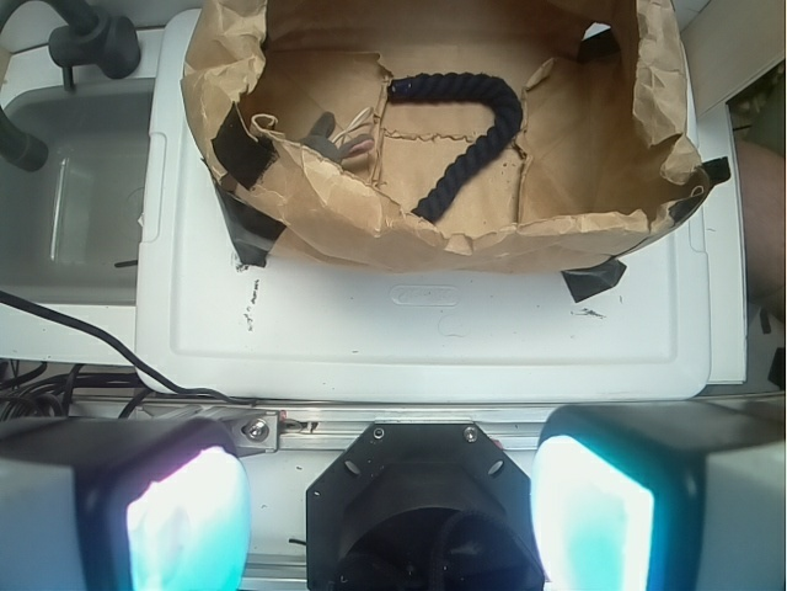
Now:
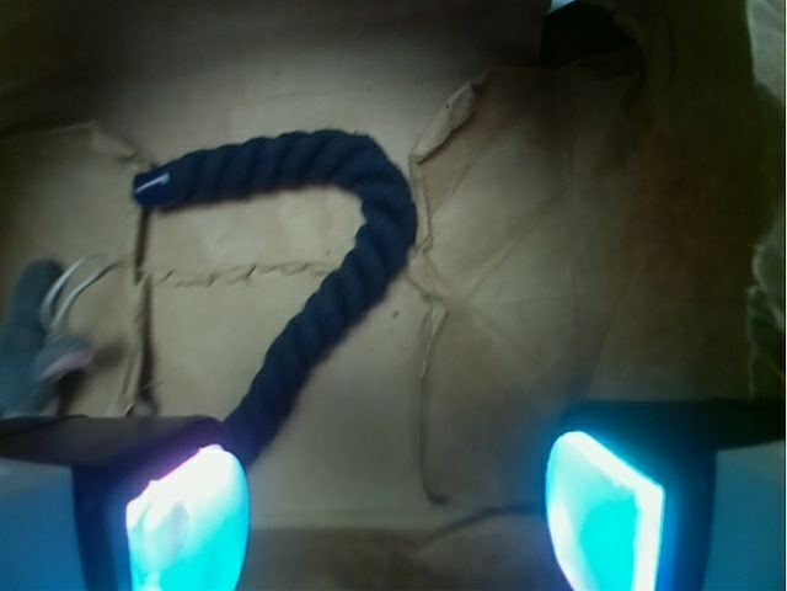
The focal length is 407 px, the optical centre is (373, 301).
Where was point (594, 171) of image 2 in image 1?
[600, 107]
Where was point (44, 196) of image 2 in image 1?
[330, 85]
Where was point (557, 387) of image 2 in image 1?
[582, 204]
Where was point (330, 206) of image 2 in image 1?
[477, 111]
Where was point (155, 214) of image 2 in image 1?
[389, 103]
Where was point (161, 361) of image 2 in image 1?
[383, 174]
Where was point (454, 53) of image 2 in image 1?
[540, 52]
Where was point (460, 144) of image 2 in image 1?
[542, 88]
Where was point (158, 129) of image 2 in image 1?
[398, 64]
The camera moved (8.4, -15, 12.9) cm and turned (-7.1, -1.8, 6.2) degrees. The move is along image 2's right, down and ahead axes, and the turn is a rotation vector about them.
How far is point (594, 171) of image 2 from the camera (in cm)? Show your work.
In image 1: (600, 107)
Lens distortion: too large to triangulate
Depth by eye ≈ 12.8 cm
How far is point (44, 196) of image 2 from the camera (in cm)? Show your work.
In image 1: (330, 85)
Lens distortion: too large to triangulate
Depth by eye ≈ 14.5 cm
